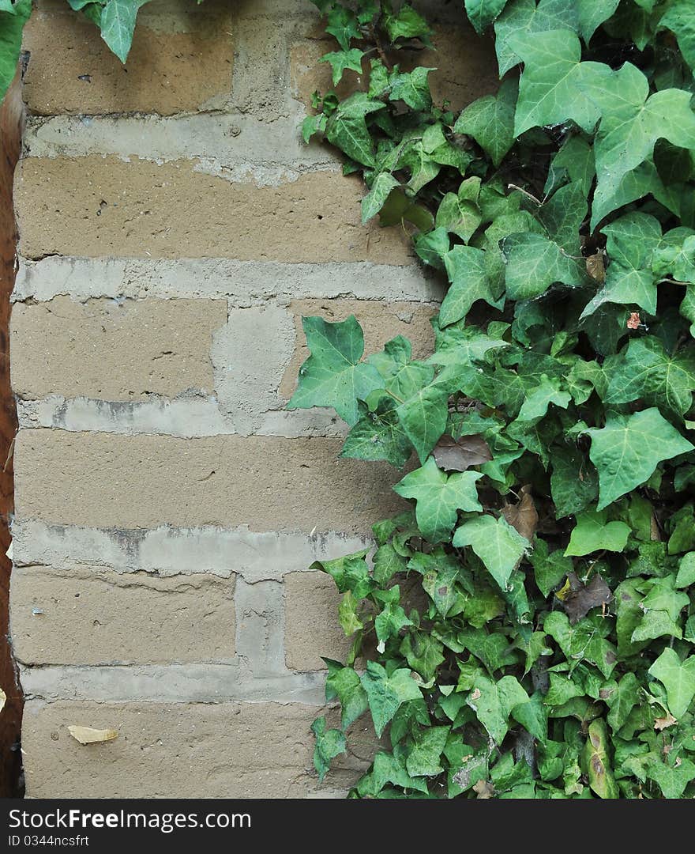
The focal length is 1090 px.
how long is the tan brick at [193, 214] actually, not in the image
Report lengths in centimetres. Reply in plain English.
End to end, the tan brick at [193, 214] spans about 20.9 cm.
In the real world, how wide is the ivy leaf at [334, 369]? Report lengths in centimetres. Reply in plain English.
For the ivy leaf at [334, 369], the width is 4.9 cm.
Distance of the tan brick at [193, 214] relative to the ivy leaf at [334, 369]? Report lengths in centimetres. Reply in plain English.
The Euclidean distance from the ivy leaf at [334, 369] to the tan brick at [193, 214] measures 11.7 cm.
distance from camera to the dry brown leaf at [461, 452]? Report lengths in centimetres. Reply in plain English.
From where the picture was taken, the dry brown leaf at [461, 452] is about 54.2 cm away.
